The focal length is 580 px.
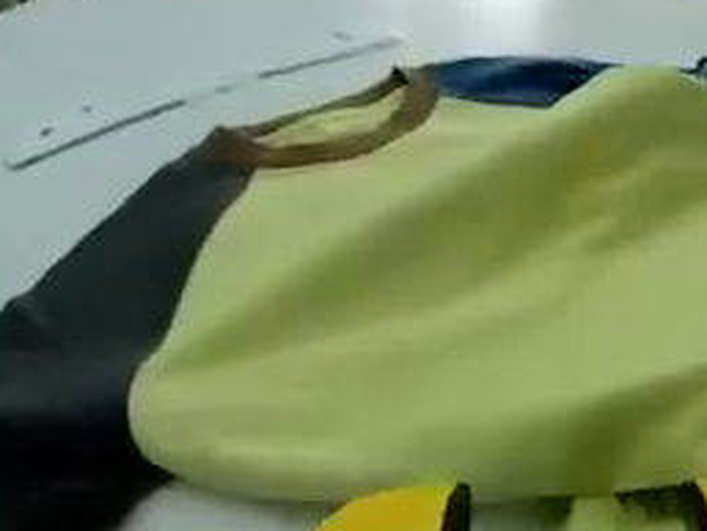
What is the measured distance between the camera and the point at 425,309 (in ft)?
0.623

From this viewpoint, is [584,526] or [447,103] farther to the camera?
[447,103]

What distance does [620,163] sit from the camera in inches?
7.88

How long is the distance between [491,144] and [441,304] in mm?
62

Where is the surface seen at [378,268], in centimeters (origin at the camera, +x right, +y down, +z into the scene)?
(0.8, 0.1, 19.3)

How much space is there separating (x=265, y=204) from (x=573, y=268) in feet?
0.436

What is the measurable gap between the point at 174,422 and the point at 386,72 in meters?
0.273

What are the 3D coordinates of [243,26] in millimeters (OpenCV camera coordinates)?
(-106, -196, 466)

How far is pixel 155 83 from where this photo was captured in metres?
0.384

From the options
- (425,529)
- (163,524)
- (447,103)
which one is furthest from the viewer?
(447,103)

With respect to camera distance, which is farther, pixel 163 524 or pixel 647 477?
pixel 163 524

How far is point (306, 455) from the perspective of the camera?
0.154 meters

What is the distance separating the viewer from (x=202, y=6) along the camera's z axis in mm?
539

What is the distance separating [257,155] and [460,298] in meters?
0.138

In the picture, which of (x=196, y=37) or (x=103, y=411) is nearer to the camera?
(x=103, y=411)

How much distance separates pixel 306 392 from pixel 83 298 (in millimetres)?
108

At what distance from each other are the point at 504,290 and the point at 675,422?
8.0cm

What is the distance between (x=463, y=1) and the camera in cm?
48.9

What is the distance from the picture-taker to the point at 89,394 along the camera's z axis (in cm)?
17.4

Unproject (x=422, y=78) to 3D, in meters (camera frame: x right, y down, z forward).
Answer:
(0.037, -0.110, 0.332)

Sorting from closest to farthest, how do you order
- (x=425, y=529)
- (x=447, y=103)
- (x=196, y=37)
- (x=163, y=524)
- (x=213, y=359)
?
(x=425, y=529)
(x=163, y=524)
(x=213, y=359)
(x=447, y=103)
(x=196, y=37)

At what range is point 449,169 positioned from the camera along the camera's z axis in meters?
0.202

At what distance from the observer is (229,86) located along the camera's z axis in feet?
1.205
